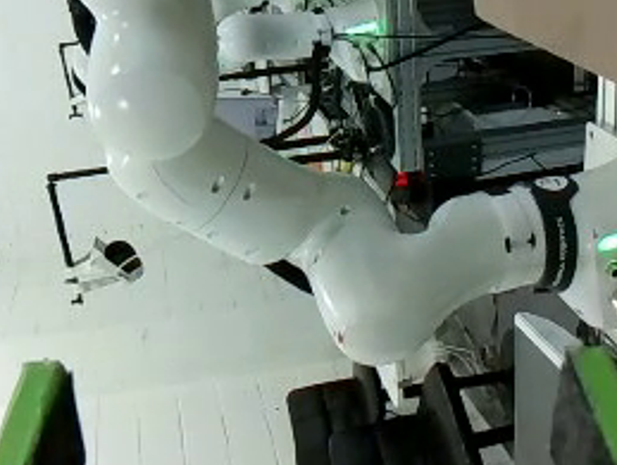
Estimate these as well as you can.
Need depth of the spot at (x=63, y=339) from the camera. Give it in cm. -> Somewhere near 375.9 centimeters.
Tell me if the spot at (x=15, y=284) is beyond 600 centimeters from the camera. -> No.
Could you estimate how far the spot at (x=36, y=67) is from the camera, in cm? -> I'd estimate 397.0 centimeters.
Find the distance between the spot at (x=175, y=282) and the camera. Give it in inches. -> The camera is 165.4 inches from the spot at (x=175, y=282).
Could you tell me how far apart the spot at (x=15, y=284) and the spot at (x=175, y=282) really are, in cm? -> About 81.9 centimeters, straight-line.
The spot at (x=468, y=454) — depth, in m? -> Close to 2.583 meters.
